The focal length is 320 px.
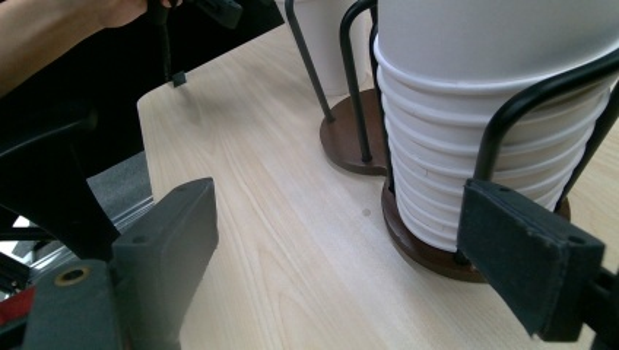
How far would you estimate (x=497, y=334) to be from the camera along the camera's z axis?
15.6 centimetres

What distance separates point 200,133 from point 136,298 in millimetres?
322

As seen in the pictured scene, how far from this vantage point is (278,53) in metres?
0.454

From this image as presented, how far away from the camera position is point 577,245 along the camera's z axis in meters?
0.061

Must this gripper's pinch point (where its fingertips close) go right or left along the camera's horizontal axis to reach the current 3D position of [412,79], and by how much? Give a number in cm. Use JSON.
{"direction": "right", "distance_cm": 2.8}

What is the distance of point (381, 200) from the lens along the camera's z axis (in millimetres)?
219

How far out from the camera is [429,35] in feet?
0.326

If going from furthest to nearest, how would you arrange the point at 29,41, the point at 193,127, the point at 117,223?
the point at 117,223 → the point at 193,127 → the point at 29,41

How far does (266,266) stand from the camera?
0.221 metres

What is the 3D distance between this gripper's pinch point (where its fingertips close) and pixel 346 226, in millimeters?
117

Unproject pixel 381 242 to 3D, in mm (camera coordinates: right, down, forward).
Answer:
(48, 44, 208)

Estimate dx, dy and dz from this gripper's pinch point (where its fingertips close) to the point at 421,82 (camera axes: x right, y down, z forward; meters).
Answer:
(0.030, -0.040, -0.003)

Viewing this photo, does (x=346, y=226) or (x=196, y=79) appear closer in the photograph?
(x=346, y=226)

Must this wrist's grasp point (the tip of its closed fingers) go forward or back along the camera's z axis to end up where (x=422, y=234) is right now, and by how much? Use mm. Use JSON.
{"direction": "forward", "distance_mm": 70}

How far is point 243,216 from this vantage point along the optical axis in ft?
0.850

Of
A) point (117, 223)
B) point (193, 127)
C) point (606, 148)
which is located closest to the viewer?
point (606, 148)

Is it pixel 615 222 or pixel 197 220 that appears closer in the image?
pixel 197 220

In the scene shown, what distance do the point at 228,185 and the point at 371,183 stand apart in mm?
130

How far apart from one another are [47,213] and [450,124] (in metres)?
0.462

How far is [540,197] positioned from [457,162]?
0.151 feet

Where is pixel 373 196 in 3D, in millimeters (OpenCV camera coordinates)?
(48, 15, 235)

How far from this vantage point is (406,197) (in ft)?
0.581

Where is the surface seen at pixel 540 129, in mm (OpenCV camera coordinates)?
(80, -16, 108)

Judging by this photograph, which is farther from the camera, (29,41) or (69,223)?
(69,223)

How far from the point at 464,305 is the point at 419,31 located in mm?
143

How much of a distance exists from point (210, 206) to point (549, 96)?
10.4 centimetres

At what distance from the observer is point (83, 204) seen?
40.0 cm
